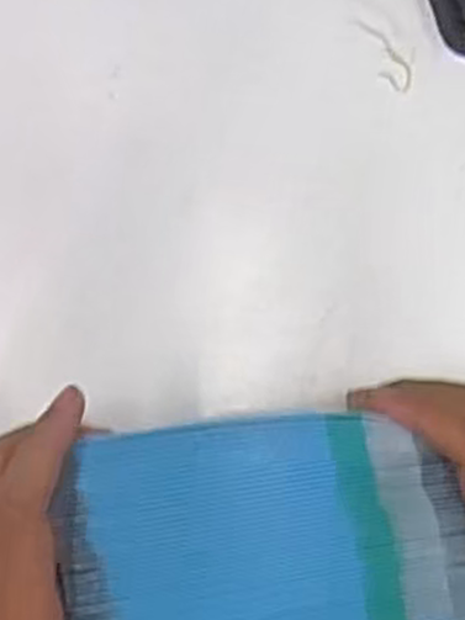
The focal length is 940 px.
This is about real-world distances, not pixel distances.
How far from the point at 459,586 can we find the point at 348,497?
0.049 m

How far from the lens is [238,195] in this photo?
1.288 feet

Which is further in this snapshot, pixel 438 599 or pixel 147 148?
pixel 147 148

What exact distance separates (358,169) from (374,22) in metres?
0.060

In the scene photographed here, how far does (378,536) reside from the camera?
0.315 meters

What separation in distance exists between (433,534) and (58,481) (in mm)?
129

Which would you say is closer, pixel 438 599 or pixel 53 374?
pixel 438 599

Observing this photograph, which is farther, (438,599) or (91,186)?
(91,186)

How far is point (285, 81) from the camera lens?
399mm

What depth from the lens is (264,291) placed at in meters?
0.386

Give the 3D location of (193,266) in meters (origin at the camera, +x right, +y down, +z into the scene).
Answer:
(-0.016, -0.017, 0.388)

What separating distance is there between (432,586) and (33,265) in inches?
7.87

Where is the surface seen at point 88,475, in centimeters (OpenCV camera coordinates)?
(-4.9, 5.6, 31.5)

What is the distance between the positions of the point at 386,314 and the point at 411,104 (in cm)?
8.7

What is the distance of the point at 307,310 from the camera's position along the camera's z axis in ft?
1.264

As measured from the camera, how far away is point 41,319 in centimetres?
38.1

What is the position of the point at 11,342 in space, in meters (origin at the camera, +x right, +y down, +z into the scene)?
(-0.088, 0.013, 0.379)

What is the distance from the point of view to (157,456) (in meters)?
0.319

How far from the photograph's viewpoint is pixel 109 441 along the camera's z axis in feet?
1.039

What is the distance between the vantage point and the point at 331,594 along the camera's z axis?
1.030ft

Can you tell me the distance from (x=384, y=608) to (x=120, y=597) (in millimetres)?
91
